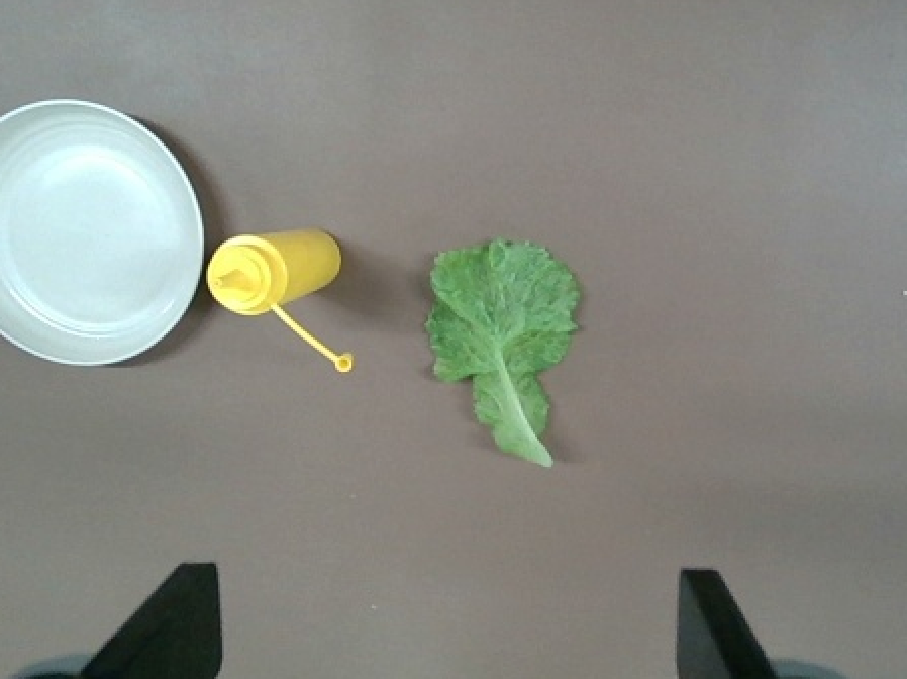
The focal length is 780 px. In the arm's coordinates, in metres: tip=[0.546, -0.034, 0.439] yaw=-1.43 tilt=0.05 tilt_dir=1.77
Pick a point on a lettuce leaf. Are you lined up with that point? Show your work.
Lettuce leaf: pixel (499, 324)
Where the gripper would land: (515, 314)
Gap right in the picture ≈ -0.012 m
Gap up in the picture ≈ -0.007 m
Picture right, in the arm's axes = (cos(yaw), sin(yaw)) = (cos(-1.43), sin(-1.43)) = (0.140, -0.990)
Picture up, in the arm's axes = (-sin(yaw), cos(yaw)) = (0.990, 0.140)
Move = gap right * picture right + gap up * picture up = -0.012 * (0.140, -0.990) + (-0.007) * (0.990, 0.140) = (-0.009, 0.011) m
New position = tip + move = (0.546, -0.034) + (-0.009, 0.011) = (0.537, -0.023) m
Length of the move = sqrt((-0.009)^2 + 0.011^2) = 0.014 m
Lined up (within 0.02 m)? 0.014 < 0.02, so yes
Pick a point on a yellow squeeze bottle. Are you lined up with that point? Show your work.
Yellow squeeze bottle: pixel (257, 273)
Where the gripper would land: (515, 314)
Gap right in the picture ≈ -0.150 m
Gap up in the picture ≈ 0.042 m
Picture right, in the arm's axes = (cos(yaw), sin(yaw)) = (cos(-1.43), sin(-1.43)) = (0.140, -0.990)
Picture up, in the arm's axes = (-sin(yaw), cos(yaw)) = (0.990, 0.140)
Move = gap right * picture right + gap up * picture up = -0.150 * (0.140, -0.990) + 0.042 * (0.990, 0.140) = (0.021, 0.154) m
New position = tip + move = (0.546, -0.034) + (0.021, 0.154) = (0.567, 0.120) m
Length of the move = sqrt(0.021^2 + 0.154^2) = 0.155 m
Lined up (within 0.02 m)? 0.155 >= 0.02, so no
